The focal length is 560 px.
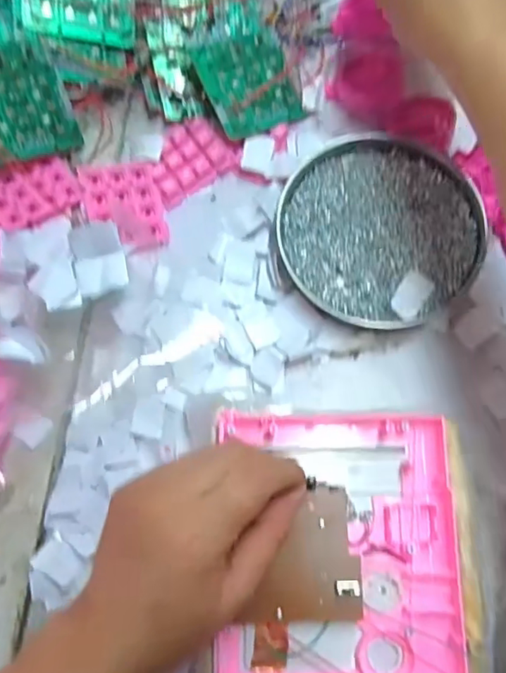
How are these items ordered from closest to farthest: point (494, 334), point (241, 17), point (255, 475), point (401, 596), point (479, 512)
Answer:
point (255, 475) < point (401, 596) < point (479, 512) < point (494, 334) < point (241, 17)

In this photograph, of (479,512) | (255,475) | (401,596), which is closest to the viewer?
(255,475)

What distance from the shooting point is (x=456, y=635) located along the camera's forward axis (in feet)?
0.958

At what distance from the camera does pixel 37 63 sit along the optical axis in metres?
0.386

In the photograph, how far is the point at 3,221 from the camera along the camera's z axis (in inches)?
14.67

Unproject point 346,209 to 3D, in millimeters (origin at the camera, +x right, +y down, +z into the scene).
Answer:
(65, -88, 398)

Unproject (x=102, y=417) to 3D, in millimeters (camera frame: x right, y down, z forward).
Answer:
(-97, 53, 360)

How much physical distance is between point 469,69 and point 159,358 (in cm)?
23.8

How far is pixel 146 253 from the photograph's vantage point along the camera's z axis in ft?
1.286

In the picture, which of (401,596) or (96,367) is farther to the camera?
(96,367)

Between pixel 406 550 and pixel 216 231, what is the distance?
0.800 ft

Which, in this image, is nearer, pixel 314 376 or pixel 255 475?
pixel 255 475

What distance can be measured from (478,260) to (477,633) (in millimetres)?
227

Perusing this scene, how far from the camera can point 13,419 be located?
34.2 centimetres

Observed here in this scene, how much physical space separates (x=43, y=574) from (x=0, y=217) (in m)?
0.229

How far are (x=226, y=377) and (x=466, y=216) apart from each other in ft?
0.639

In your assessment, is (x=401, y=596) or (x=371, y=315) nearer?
(x=401, y=596)

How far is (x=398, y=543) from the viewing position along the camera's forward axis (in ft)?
1.025

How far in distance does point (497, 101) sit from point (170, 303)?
0.223 meters

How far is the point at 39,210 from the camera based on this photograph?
37.6 cm

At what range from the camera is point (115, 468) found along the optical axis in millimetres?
353

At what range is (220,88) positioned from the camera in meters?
0.401

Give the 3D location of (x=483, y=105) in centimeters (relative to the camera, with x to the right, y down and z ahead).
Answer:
(11.4, -11.4, 28.8)
